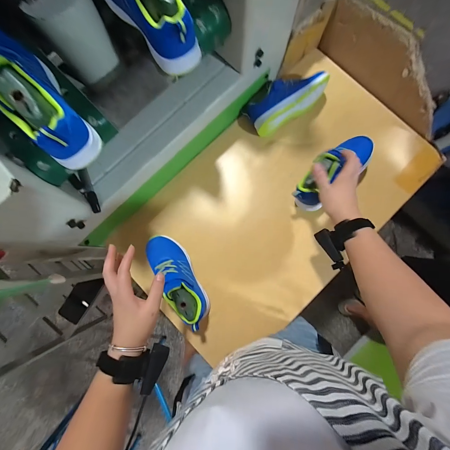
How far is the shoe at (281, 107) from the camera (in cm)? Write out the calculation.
Edge pixels: (251, 122), (327, 72)
Real size parallel to the image plane ≈ 23.5 cm
Size in the image = sqrt((327 - 251)^2 + (122 - 72)^2) = 91 px
Focal length ≈ 220 px
Depth = focal length * real size / size in the image = 220 * 23.5 / 91 = 56.8 cm
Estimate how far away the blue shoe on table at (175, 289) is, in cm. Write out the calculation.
Edge pixels: (154, 236), (198, 330)
Real size parallel to the image plane ≈ 24.1 cm
Size in the image = sqrt((198 - 154)^2 + (330 - 236)^2) = 104 px
Depth = focal length * real size / size in the image = 220 * 24.1 / 104 = 51.0 cm
